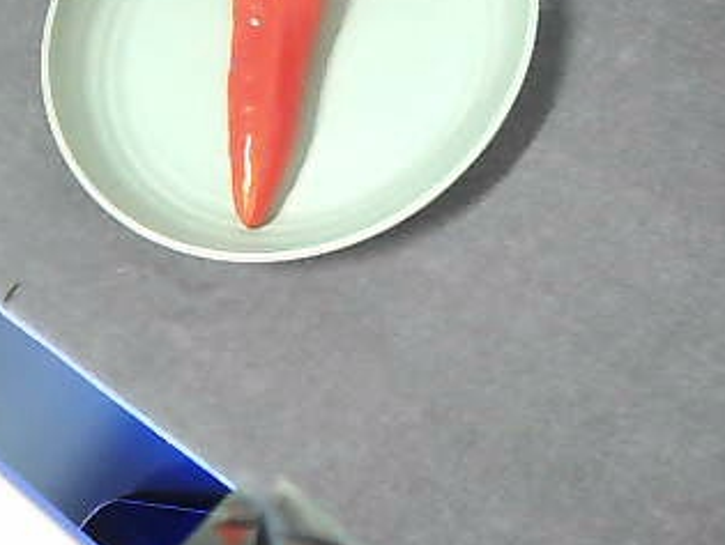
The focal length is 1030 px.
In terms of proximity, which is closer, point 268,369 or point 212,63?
point 268,369

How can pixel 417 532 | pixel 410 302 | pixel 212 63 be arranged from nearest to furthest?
pixel 417 532 → pixel 410 302 → pixel 212 63

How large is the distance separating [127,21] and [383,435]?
0.701 feet

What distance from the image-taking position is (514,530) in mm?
363

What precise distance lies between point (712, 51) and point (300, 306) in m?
0.180

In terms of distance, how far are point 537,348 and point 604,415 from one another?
33 mm

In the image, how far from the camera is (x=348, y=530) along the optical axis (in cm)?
37.1

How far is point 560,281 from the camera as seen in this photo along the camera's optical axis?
0.388m

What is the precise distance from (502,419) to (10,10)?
0.286 m

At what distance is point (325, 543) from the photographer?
0.113 metres

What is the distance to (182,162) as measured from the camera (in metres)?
0.422

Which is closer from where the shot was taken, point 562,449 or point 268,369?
point 562,449

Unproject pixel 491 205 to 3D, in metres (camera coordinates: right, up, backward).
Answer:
(0.049, 0.025, -0.401)

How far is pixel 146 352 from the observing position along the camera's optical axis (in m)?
0.403

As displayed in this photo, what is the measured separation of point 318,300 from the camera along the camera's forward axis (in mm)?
401

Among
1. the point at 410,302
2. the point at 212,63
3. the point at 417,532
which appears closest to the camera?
the point at 417,532

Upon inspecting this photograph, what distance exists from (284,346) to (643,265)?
134 mm

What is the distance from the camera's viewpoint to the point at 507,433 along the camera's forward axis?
374 mm

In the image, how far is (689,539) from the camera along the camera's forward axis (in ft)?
1.162

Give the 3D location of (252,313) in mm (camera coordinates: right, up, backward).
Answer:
(-43, -16, -403)

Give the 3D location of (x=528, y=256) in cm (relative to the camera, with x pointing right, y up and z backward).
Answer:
(6.1, 0.6, -39.3)

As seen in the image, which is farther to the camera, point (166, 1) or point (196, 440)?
point (166, 1)

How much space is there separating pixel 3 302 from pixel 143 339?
0.211 feet
